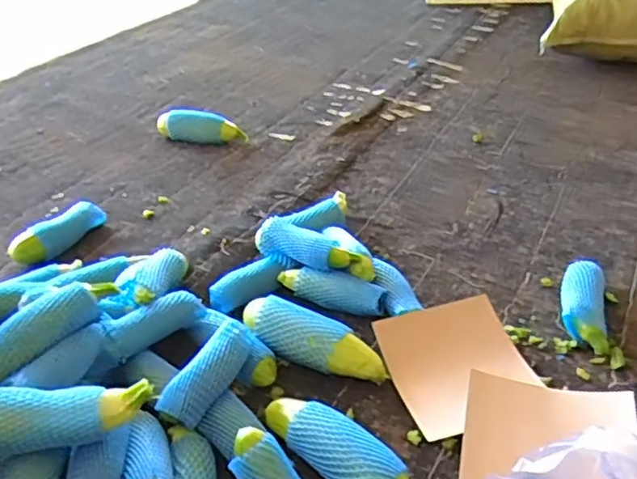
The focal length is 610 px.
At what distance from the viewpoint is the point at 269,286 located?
1148mm

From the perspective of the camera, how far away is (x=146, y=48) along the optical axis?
231.7 centimetres

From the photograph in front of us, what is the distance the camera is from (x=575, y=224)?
1.316m

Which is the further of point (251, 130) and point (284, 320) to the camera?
point (251, 130)

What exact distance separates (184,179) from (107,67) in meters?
0.879

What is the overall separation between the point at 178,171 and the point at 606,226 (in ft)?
3.403

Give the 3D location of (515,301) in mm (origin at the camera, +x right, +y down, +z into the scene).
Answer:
(366, 115, 1130)

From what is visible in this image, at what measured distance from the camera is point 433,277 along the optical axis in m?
1.198

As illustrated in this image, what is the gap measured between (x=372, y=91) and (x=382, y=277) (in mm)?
995

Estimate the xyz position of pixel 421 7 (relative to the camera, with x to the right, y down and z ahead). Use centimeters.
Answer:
(44.2, -99.3, 260.3)

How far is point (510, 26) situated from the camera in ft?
7.753

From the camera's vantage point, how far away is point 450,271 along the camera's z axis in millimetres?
1207

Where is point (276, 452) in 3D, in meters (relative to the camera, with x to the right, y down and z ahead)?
(-0.052, 0.266, 0.758)

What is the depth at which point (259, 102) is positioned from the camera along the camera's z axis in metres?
1.926

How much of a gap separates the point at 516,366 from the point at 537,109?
109.0 centimetres

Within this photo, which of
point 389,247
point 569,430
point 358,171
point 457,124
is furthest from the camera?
point 457,124

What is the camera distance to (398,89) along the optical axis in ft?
6.360

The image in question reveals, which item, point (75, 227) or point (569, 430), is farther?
point (75, 227)

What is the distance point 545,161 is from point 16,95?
165.0 cm

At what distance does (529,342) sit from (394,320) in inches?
9.17

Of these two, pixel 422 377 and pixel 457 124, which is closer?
pixel 422 377

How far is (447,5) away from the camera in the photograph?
102.91 inches

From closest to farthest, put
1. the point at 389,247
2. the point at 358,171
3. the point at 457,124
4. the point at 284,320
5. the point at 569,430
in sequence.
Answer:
1. the point at 569,430
2. the point at 284,320
3. the point at 389,247
4. the point at 358,171
5. the point at 457,124
